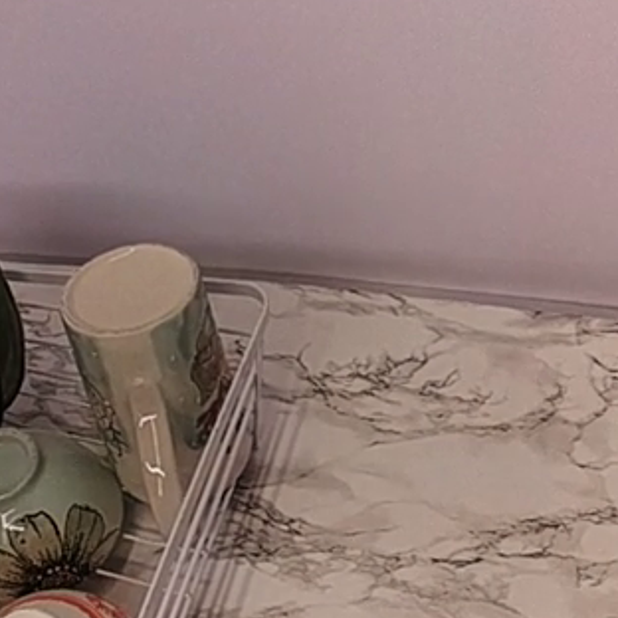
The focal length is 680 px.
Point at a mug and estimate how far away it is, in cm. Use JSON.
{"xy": [135, 311], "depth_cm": 32.8}
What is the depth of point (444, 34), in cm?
40.9
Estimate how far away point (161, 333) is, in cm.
32.5
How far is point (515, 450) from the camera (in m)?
0.43
